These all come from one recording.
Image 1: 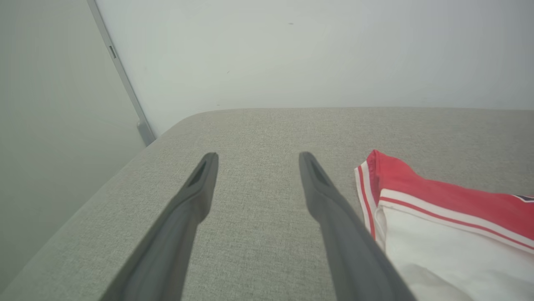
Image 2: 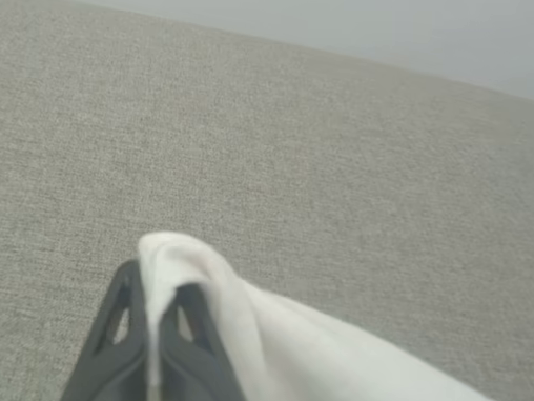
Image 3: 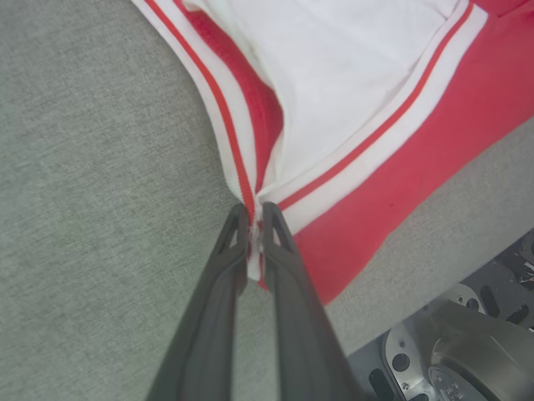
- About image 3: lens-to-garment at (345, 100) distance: 0.135 m
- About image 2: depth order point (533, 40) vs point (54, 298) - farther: point (533, 40)
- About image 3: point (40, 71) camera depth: 0.118 m
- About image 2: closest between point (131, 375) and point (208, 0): point (131, 375)
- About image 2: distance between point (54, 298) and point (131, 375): 0.112 m
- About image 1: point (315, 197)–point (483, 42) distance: 0.700 m
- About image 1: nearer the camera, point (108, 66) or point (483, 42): point (483, 42)
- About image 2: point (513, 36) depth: 0.663 m
